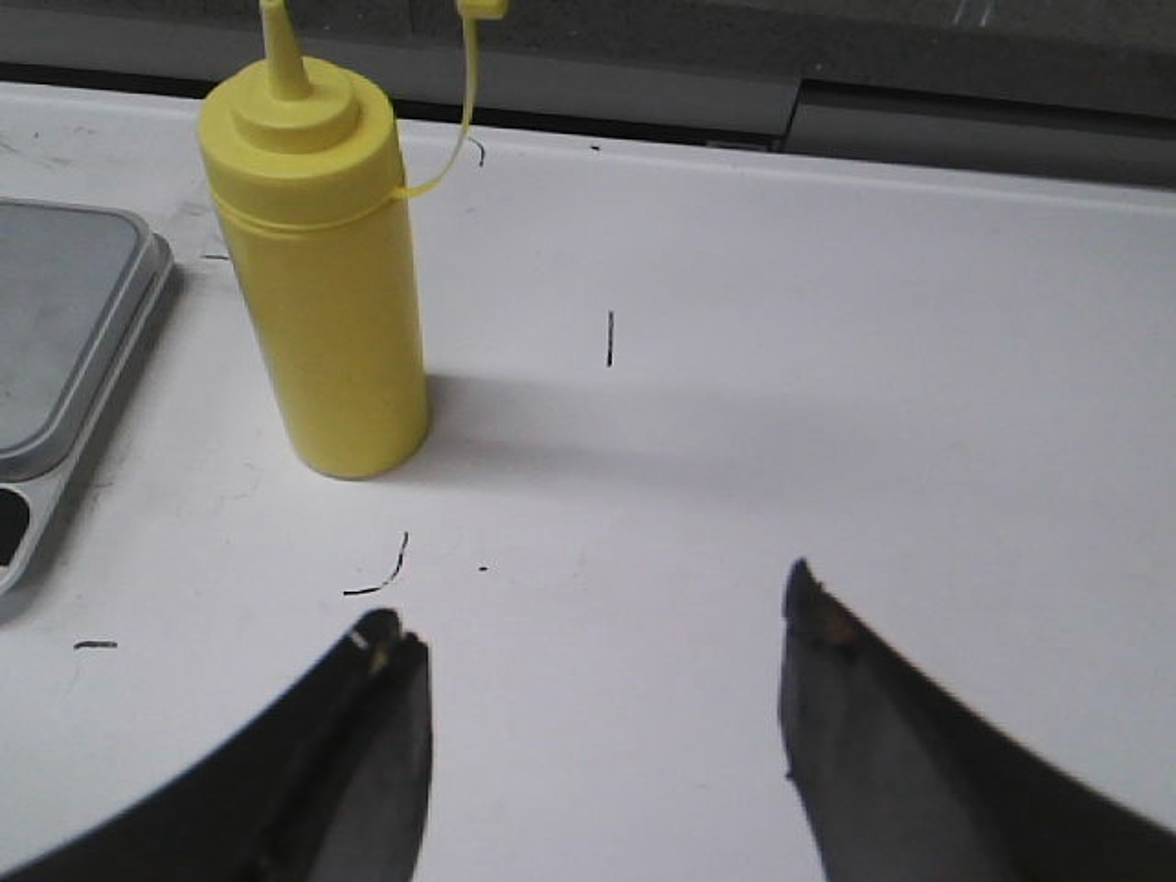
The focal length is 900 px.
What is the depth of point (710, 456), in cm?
42.5
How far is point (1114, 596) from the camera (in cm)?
39.3
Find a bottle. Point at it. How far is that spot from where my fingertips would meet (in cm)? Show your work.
Where the fingertips would meet: pixel (605, 667), depth ≈ 11.7 cm
Bottle: pixel (300, 146), depth ≈ 27.3 cm
Forward = object depth − fingertip depth = 27.3 − 11.7 = 15.6 cm
Right of the fingertips ≈ -8.8 cm
Down from the fingertips ≈ -11.4 cm
Distance = √(forward² + right² + down²) = √(15.6² + (-8.8)² + (-11.4)²) = 21.2 cm
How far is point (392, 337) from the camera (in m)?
0.342
